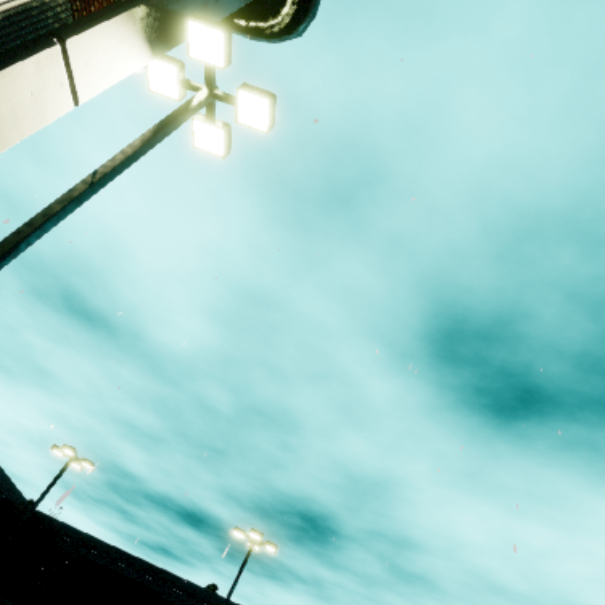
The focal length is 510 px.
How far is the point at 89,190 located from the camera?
7.26 meters

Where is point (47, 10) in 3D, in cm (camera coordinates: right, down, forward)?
(-314, -369, 672)

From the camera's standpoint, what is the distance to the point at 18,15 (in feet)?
21.0

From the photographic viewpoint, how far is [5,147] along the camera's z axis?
6.74 metres

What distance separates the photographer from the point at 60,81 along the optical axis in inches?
279

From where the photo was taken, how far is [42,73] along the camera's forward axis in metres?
6.78

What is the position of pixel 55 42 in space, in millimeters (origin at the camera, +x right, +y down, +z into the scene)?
(-3060, -3314, 6782)

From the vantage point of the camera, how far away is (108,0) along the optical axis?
755 cm

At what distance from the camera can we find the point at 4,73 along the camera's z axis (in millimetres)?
6293

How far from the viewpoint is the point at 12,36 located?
21.1 ft

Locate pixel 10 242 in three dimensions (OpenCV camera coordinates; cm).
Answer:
(-337, -74, 646)

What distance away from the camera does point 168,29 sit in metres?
8.67
